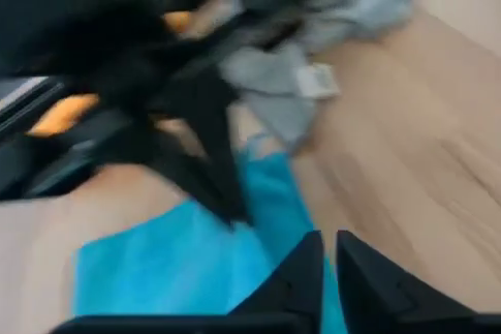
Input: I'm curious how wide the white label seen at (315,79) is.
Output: ~3.0 cm.
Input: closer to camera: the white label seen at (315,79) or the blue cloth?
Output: The blue cloth.
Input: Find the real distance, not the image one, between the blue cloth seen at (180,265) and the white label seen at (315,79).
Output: ~18.0 cm.
